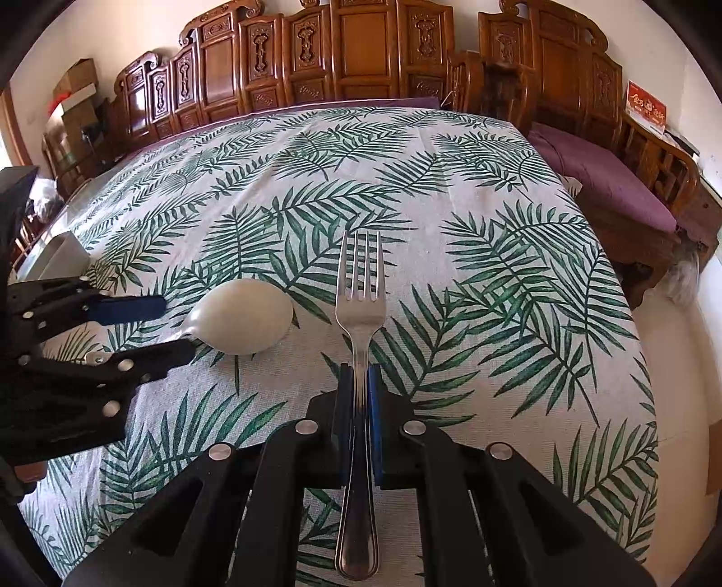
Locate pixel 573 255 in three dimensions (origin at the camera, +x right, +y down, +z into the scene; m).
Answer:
(0.178, -0.041, 0.178)

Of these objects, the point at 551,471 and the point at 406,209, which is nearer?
the point at 551,471

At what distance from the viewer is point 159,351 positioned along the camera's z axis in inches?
4.66

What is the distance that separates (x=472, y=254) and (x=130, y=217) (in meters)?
0.429

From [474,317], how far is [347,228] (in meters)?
0.114

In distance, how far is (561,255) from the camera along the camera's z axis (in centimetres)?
17.8

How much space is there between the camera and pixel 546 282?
0.165m

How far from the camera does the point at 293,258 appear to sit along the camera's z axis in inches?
7.59

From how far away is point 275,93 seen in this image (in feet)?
3.009

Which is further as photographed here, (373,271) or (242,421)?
(373,271)

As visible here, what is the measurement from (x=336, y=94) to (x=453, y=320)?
1.152 m

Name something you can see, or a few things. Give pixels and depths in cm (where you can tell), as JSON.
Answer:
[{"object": "grey utensil tray", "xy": [63, 258]}, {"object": "steel fork", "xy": [361, 307], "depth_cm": 14.6}, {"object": "purple-cushioned bench", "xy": [605, 181]}]

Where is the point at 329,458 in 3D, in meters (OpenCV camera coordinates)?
(-0.008, 0.044, 0.070)

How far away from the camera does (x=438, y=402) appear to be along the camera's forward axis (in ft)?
0.414

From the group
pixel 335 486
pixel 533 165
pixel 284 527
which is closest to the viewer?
pixel 284 527

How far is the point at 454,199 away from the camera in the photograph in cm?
22.5

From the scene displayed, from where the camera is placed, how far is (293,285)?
17.8cm

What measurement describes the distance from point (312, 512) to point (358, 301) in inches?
4.28
